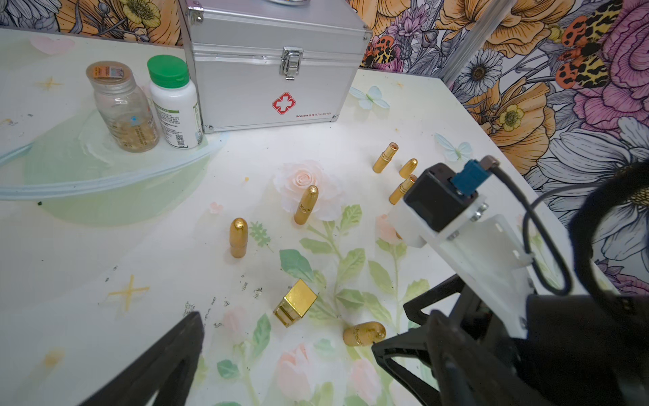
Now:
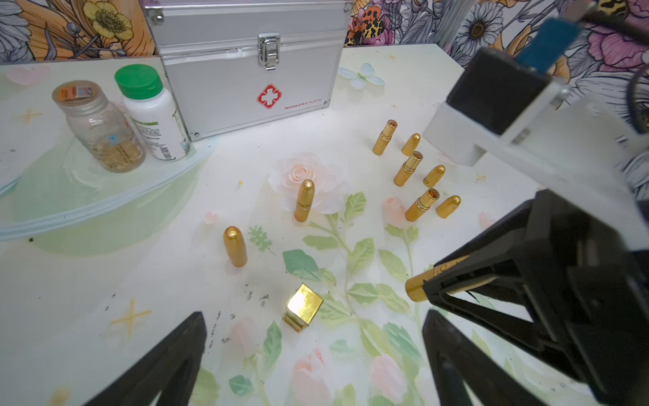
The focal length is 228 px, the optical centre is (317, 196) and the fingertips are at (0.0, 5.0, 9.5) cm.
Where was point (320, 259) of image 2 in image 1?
[314, 262]
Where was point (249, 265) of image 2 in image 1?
[247, 257]
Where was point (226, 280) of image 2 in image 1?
[224, 269]
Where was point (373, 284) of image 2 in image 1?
[360, 292]
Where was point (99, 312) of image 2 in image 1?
[98, 282]
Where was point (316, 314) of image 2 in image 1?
[307, 312]
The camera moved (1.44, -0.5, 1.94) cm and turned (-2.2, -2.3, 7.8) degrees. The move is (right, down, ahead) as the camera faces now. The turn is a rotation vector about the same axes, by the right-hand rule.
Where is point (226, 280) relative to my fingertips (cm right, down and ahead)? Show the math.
In image 1: (224, 269)
Lens distortion: small
With the camera's turn undone = (224, 269) rotated by (2.2, 2.3, -7.8) degrees = (245, 269)
Shift in x = 245 - 226 = 19 px
Pixels from centre = 245 - 317 = -72 px
Depth = (focal length * move right - pixels from centre * move ahead) / shift = (228 * 1.44 - (-72) * 1.94) / 19 = (328.32 - (-139.68)) / 19 = 468 / 19 = 24.6 cm
Right of the camera: about -9.8 cm
Down from the camera: about 8.5 cm
Offset = (right, down, depth) - fingertips = (-9.8, 8.5, 24.6) - (0.0, 5.0, 9.5) = (-9.8, 3.5, 15.1) cm
Would closing now pinch that exact spot? no
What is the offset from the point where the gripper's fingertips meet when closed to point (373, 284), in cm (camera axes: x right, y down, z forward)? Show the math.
In image 1: (360, 292)
Lens distortion: small
With the camera's turn undone = (360, 292) rotated by (2.2, 2.3, -7.8) degrees = (381, 275)
Shift in y = 275 - 284 = -9 px, too small to triangulate
Depth: about 28.1 cm
Right of the camera: about 6.8 cm
Down from the camera: about 10.2 cm
Offset = (right, down, depth) - fingertips = (6.8, 10.2, 28.1) - (0.0, 5.0, 9.5) = (6.8, 5.2, 18.6) cm
Would closing now pinch that exact spot? no
